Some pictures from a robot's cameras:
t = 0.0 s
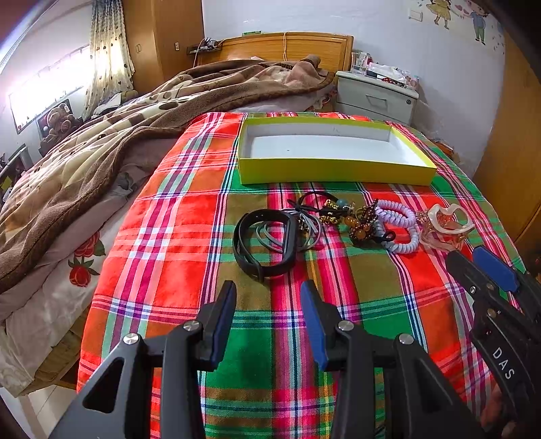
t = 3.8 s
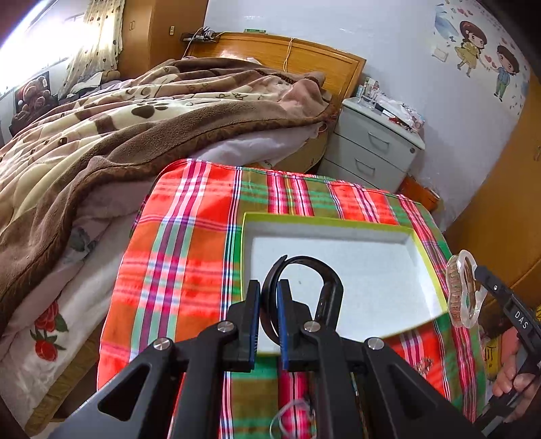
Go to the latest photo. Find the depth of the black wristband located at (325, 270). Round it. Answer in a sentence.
By my estimate, the black wristband located at (325, 270) is 14 centimeters from the camera.

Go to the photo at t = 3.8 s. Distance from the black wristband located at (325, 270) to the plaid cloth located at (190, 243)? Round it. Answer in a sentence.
From the plaid cloth located at (190, 243) to the black wristband located at (325, 270) it is 16 centimeters.

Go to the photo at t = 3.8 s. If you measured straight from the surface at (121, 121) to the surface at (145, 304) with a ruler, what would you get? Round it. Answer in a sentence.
Going straight from the surface at (121, 121) to the surface at (145, 304) covers 62 centimeters.

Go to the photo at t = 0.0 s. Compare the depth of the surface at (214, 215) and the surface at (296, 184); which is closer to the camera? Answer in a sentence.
Of the surface at (214, 215) and the surface at (296, 184), the shallower in depth is the surface at (214, 215).

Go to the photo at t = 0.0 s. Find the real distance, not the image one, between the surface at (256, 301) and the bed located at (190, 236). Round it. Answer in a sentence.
A straight line from the surface at (256, 301) to the bed located at (190, 236) would be 9 centimeters long.

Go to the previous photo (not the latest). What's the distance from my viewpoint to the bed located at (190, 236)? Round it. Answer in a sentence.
From where the picture was taken, the bed located at (190, 236) is about 19 centimeters away.

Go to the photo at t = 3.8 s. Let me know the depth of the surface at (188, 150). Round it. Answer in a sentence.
Looking through the camera, the surface at (188, 150) is about 39 centimeters away.

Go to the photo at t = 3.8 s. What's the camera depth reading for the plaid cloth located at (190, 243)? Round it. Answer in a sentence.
From the lens, the plaid cloth located at (190, 243) is about 23 centimeters away.

